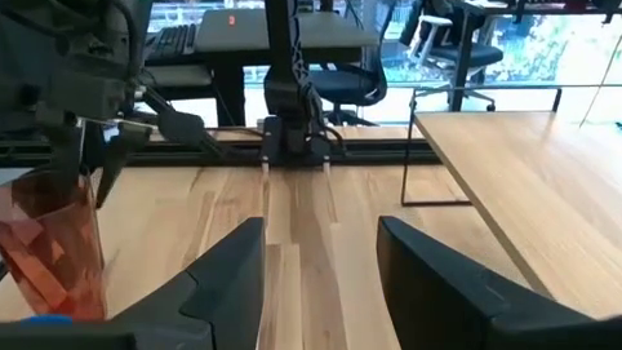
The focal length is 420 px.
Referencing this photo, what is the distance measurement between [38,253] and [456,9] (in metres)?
3.218

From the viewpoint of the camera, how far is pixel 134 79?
1.087 feet

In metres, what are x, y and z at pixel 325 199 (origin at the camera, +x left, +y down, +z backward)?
(-0.022, 0.038, -0.665)

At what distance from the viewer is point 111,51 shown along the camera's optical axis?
0.320m

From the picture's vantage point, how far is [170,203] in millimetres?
641

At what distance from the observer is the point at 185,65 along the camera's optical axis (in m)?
1.118

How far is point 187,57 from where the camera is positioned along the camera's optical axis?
111.4 cm

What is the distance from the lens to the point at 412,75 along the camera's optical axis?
351.7cm

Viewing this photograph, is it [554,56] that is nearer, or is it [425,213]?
[425,213]

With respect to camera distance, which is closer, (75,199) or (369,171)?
(75,199)

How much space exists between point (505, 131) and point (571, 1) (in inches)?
85.80

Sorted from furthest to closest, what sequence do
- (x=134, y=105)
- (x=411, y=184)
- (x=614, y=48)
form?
1. (x=614, y=48)
2. (x=411, y=184)
3. (x=134, y=105)

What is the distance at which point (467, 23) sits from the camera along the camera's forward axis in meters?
2.752

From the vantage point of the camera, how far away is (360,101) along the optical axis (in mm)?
2759

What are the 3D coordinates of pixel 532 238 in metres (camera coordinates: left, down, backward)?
(-0.175, 0.050, -0.344)

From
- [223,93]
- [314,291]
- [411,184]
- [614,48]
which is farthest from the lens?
[614,48]

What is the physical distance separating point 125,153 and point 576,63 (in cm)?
374.2

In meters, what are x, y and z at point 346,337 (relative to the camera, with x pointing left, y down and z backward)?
(-0.035, 0.165, -0.432)

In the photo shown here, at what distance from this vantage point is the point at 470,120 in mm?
566

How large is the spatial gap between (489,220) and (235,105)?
0.829 metres

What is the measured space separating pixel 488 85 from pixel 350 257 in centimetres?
312.7

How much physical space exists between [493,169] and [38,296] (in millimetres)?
457
